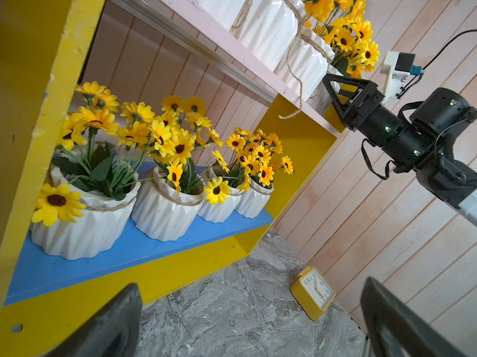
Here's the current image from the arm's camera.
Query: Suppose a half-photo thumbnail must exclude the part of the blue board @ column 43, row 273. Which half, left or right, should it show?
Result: right
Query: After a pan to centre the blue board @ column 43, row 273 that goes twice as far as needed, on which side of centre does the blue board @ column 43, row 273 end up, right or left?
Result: right
